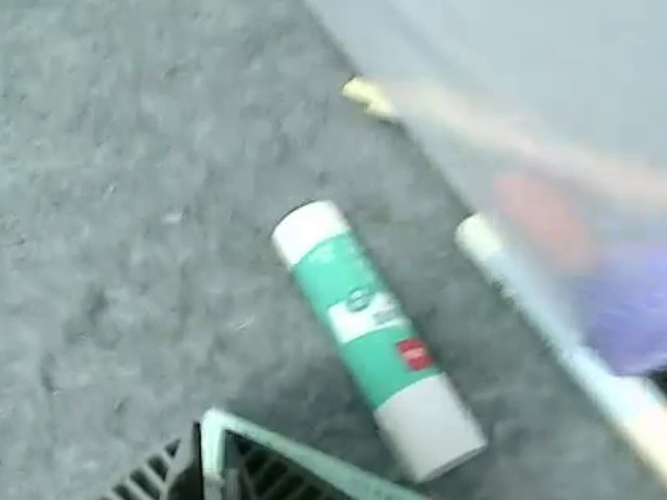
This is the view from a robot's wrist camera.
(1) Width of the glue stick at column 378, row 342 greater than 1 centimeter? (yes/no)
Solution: yes
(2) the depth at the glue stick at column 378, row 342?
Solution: About 18.5 centimeters.
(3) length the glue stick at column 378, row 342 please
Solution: I'd guess 8.1 centimeters.
